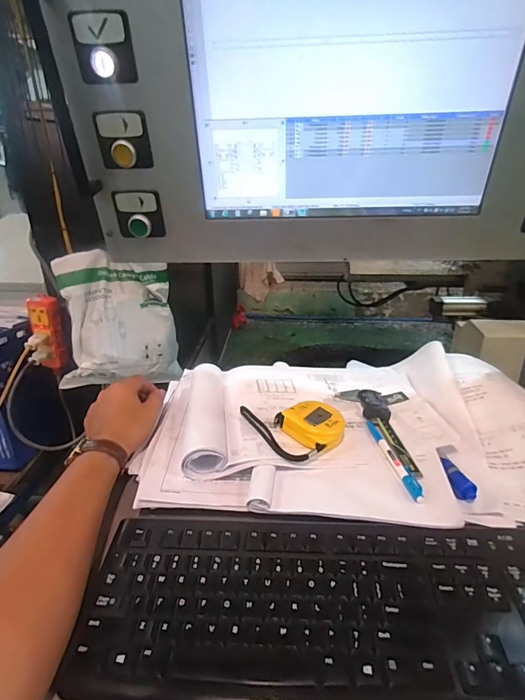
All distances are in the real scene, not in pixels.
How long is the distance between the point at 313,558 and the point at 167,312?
56.7cm

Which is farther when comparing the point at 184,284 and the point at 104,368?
the point at 184,284

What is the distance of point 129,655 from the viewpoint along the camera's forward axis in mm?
312

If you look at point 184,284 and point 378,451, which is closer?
point 378,451

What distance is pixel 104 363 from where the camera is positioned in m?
0.75

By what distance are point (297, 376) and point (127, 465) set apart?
278 mm

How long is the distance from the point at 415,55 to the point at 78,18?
34.2 cm

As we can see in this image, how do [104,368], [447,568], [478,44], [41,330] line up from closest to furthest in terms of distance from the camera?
[447,568] → [478,44] → [104,368] → [41,330]

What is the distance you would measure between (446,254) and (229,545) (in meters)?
0.51

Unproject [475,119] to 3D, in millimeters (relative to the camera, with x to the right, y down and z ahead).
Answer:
(233, -252, 441)

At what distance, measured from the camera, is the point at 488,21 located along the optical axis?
1.298ft

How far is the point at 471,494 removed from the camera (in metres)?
0.43

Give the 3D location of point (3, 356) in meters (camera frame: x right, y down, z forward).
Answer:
(-0.581, 0.015, 0.902)

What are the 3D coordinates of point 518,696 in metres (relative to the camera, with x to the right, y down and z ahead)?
(0.179, 0.242, 0.281)

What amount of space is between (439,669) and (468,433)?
29.9 centimetres

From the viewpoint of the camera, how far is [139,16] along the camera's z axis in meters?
0.40

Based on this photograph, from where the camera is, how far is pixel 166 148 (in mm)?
469

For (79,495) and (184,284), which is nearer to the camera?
(79,495)

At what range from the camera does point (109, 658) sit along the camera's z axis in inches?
12.27

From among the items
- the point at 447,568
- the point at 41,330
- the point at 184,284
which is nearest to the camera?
the point at 447,568

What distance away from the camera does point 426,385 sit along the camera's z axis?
0.61 metres

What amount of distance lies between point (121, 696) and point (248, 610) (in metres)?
0.11

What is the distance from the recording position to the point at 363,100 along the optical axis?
17.58 inches
